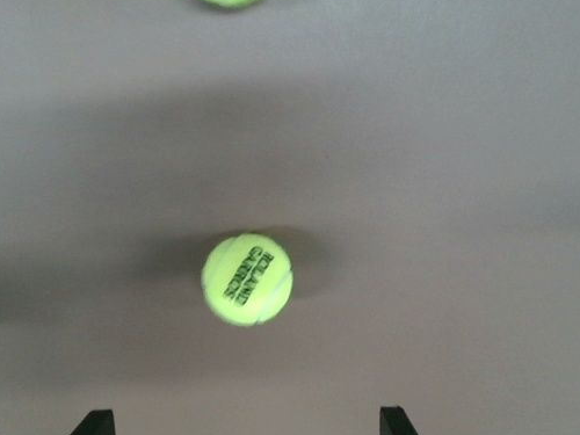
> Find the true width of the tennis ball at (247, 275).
6.8 centimeters.
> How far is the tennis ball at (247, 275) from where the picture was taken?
32.3 centimeters.
